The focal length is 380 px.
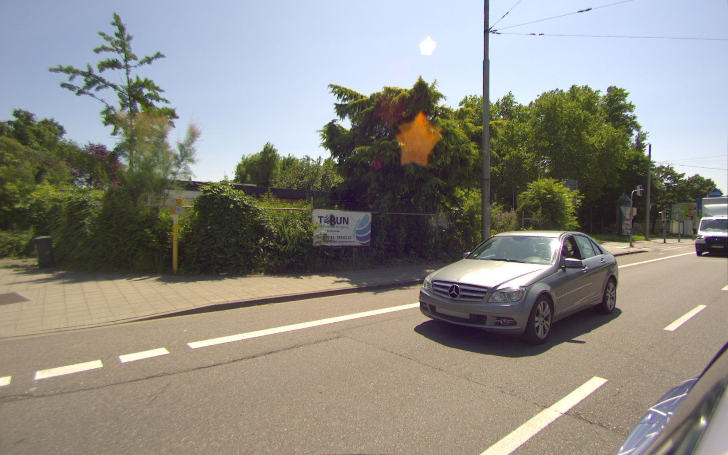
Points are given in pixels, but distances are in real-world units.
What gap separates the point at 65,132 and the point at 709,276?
152ft

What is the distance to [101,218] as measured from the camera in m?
10.5

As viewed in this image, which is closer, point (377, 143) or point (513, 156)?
point (377, 143)

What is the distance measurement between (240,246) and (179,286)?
2140 mm

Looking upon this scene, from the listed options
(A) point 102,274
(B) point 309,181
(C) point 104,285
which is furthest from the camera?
(B) point 309,181

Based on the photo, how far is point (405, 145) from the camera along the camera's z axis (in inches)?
488

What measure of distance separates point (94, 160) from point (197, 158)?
13.1 metres

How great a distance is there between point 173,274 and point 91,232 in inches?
137

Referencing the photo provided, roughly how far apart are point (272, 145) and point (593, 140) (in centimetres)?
4256

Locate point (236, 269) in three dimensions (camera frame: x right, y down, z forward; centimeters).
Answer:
(-328, 120, 1003)

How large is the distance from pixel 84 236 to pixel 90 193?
4.64ft

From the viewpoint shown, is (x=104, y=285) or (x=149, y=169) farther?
(x=149, y=169)

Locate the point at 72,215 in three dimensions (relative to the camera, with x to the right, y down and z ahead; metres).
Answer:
(-8.52, -0.21, 11.19)

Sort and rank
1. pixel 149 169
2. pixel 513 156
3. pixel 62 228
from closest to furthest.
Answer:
pixel 149 169 < pixel 62 228 < pixel 513 156

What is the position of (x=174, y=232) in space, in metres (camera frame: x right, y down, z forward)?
(-5.31, 0.25, 10.86)

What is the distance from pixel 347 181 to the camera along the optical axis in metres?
13.7

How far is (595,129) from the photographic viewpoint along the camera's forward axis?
52.5 metres

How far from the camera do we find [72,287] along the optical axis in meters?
8.04

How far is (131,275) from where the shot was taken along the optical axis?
372 inches

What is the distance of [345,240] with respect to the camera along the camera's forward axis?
1136cm

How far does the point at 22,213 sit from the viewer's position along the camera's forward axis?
16483 millimetres

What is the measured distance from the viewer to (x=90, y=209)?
10659 mm

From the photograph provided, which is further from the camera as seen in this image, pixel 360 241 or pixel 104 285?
pixel 360 241
